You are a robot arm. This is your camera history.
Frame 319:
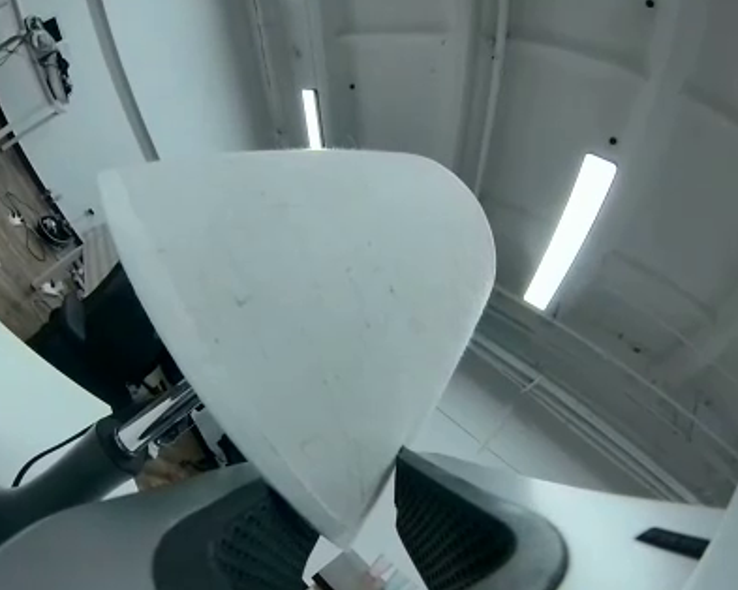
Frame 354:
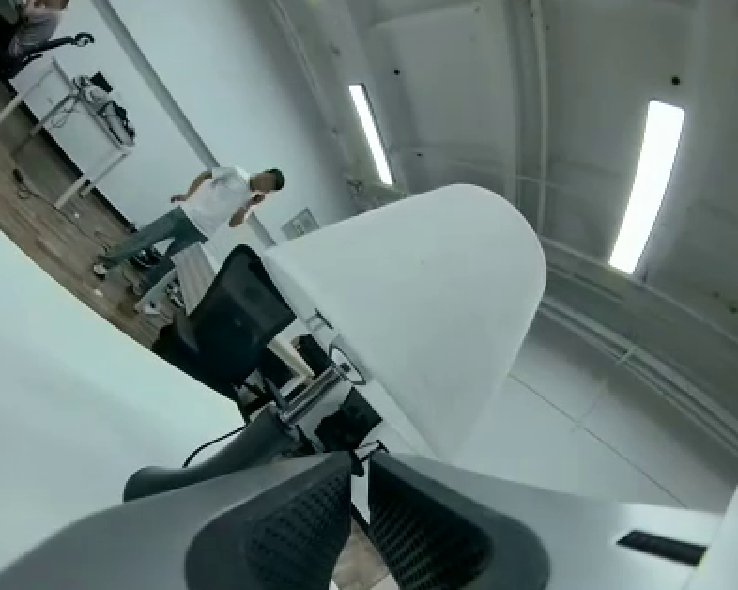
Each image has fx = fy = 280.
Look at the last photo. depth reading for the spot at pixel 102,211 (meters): 2.39
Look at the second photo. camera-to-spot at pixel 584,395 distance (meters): 2.28
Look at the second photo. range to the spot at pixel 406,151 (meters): 3.46
